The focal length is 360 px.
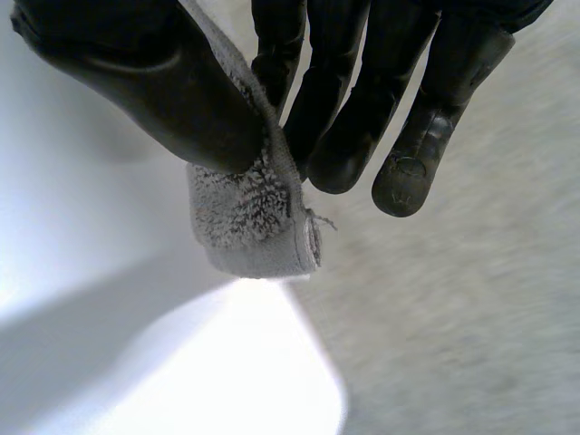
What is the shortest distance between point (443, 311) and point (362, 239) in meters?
0.179

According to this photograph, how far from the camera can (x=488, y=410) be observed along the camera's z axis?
598 millimetres

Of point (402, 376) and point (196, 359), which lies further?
point (402, 376)

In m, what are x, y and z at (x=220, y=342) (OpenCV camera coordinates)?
(-0.098, 0.189, 0.527)

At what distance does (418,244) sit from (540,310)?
203mm

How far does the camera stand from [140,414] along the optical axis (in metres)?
0.411

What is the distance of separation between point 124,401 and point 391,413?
1.607ft

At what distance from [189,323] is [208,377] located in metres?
0.079

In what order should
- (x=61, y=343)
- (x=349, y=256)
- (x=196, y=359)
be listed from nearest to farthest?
(x=61, y=343), (x=196, y=359), (x=349, y=256)

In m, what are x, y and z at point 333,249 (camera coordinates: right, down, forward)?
(0.084, 0.064, 0.650)

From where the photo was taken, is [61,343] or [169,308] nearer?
[61,343]

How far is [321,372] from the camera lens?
66.1 centimetres

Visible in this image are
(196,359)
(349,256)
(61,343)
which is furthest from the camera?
(349,256)

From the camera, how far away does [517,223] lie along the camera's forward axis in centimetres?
53.3

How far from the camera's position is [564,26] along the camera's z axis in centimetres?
47.0

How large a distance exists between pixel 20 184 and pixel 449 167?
22.73 inches

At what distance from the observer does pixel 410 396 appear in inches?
25.43

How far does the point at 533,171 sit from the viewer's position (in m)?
0.513

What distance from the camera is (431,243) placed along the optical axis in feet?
1.916

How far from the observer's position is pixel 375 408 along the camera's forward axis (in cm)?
67.6

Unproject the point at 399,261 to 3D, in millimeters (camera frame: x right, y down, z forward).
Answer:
(192, 80, 609)

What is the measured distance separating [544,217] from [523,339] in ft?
0.645
